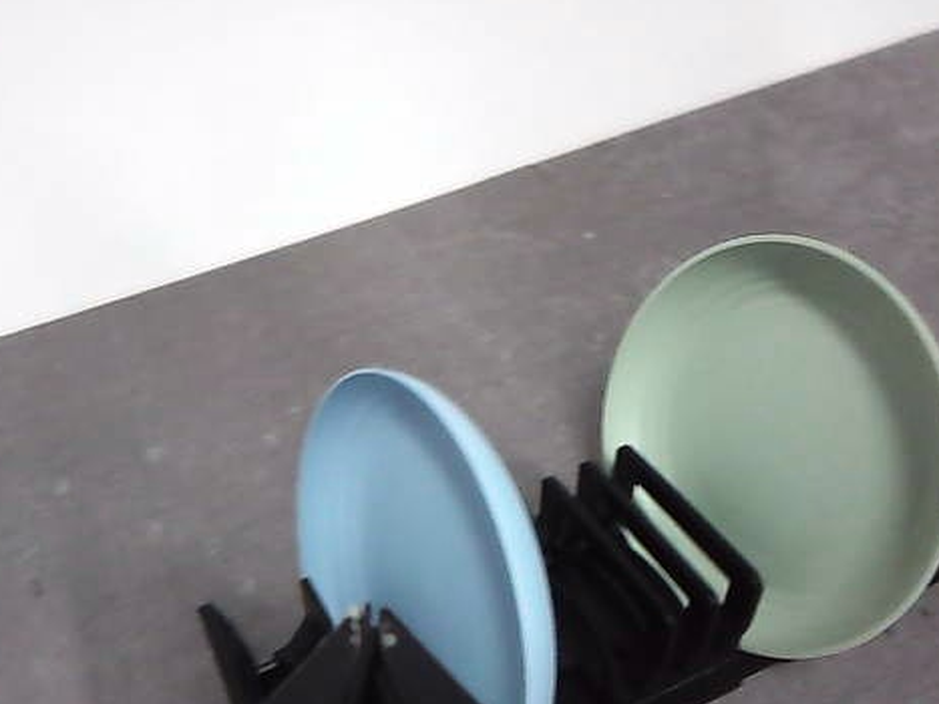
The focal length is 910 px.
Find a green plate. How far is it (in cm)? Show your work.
Position in the image: (779, 383)
Endpoints: (679, 268), (914, 599)
Size in pixels = √((914 - 679)² + (599 - 268)²) = 406 px
True size ≈ 19.1 cm
Depth = focal length · true size / size in pixels = 910 · 19.1 / 406 = 42.8 cm
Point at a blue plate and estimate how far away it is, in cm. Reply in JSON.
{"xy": [417, 530], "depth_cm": 42.4}
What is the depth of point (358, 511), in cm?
46.2
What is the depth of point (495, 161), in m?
0.851
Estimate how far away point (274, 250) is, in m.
0.808
